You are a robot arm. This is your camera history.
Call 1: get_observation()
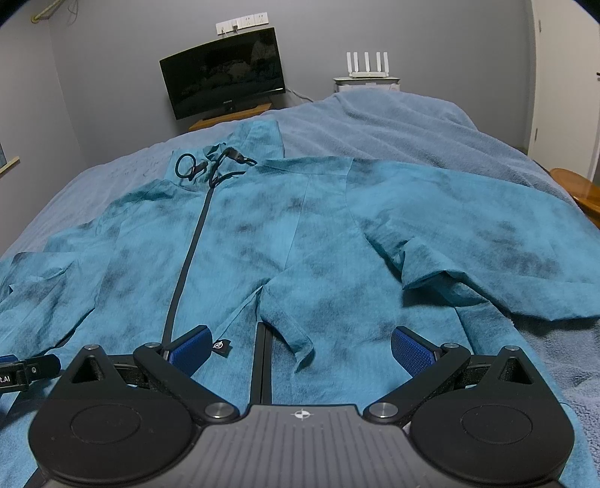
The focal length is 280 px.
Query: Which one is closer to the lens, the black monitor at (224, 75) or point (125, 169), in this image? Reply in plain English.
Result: Looks like point (125, 169).
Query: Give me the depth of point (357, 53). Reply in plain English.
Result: Somewhere near 1549 millimeters.
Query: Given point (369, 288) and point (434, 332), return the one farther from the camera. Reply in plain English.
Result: Point (369, 288) is further away.
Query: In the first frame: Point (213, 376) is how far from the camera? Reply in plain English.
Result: I'd estimate 204 millimeters.
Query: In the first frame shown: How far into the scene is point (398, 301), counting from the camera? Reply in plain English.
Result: Close to 237 millimeters.
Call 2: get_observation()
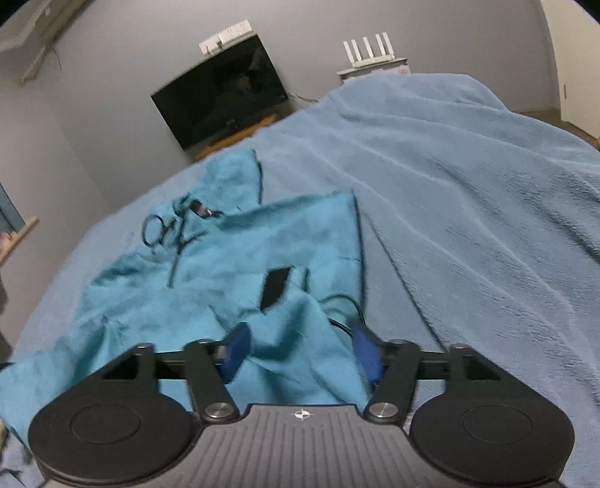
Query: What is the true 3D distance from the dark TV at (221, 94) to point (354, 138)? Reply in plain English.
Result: 1344 millimeters or so.
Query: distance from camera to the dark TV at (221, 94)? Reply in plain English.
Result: 1448 millimeters.
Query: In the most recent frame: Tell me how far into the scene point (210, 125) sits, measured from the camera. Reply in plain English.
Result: The depth is 1578 millimeters.
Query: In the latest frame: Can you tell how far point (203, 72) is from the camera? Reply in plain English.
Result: Roughly 1346 millimeters.
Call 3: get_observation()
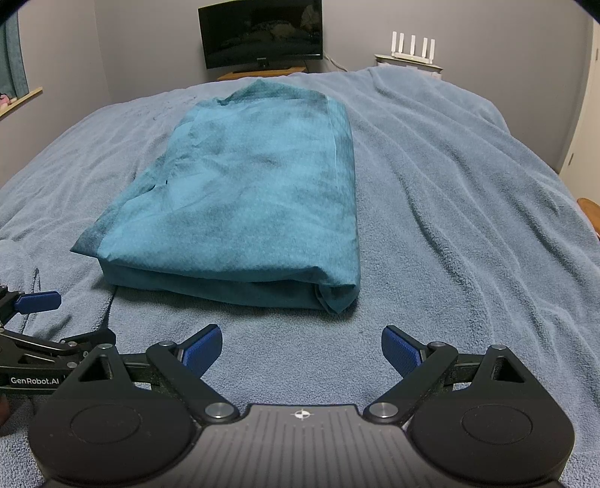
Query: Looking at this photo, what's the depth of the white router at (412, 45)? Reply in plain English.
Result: Approximately 1362 millimeters.
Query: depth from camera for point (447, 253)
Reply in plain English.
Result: Roughly 292 millimeters from the viewpoint.
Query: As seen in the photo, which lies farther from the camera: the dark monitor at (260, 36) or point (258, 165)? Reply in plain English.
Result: The farther one is the dark monitor at (260, 36).
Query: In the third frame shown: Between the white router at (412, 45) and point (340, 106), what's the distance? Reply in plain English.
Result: That's roughly 1635 millimeters.
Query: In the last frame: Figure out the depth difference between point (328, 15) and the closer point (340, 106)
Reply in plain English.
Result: Roughly 904 millimeters farther from the camera.
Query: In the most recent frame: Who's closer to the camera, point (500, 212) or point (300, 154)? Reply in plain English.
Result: Looks like point (300, 154).
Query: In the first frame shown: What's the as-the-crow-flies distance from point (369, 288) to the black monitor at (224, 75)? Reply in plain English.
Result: Somewhere around 1782 millimeters.
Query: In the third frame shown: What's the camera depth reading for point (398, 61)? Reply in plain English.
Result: It's about 1374 millimeters away.
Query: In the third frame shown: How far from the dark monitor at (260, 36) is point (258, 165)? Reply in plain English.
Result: Around 1655 millimeters.
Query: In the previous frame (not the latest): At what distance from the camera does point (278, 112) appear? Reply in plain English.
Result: It's 1646 millimeters away.
